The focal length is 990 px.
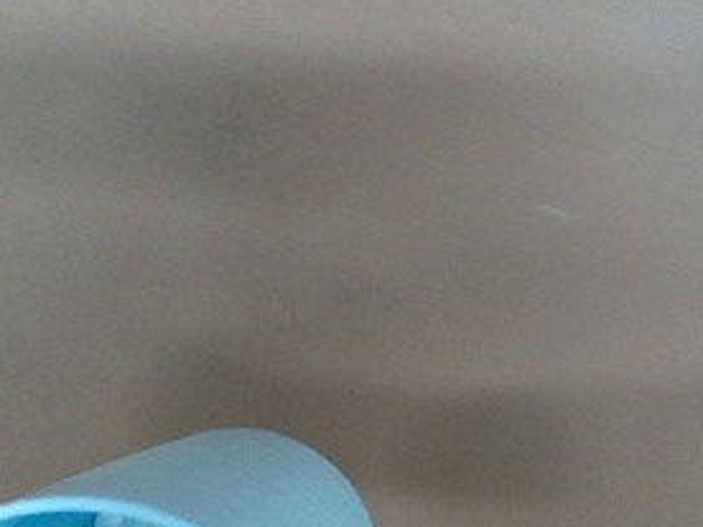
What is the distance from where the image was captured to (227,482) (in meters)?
0.17

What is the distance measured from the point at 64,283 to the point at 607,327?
14.9 cm

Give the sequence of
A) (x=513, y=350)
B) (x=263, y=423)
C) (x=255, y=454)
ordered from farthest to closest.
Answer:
(x=263, y=423)
(x=513, y=350)
(x=255, y=454)

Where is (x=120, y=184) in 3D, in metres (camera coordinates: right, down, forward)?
(-0.061, -0.021, 0.270)

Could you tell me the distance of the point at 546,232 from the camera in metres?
0.25

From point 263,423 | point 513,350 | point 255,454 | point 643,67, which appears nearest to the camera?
point 255,454

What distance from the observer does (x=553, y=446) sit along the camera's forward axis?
261mm

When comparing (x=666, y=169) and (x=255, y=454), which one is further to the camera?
(x=666, y=169)

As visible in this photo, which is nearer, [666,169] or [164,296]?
[666,169]

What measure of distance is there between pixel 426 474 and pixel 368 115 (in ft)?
0.33

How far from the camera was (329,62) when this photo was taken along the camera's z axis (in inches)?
9.79

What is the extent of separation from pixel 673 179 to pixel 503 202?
4.2cm

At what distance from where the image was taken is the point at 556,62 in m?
0.24

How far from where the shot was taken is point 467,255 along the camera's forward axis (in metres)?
0.25

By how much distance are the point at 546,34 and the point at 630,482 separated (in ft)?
0.39

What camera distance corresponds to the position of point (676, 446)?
25.3 centimetres

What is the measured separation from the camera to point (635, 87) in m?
0.23

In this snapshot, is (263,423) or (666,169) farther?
(263,423)

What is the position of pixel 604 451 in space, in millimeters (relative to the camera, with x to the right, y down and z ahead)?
(68, 51, 258)

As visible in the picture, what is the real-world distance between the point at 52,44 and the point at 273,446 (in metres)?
0.12

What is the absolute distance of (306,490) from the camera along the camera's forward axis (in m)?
0.18

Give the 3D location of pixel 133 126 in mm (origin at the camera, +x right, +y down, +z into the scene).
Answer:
(-56, -36, 264)

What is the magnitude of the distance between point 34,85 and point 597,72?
0.15 meters
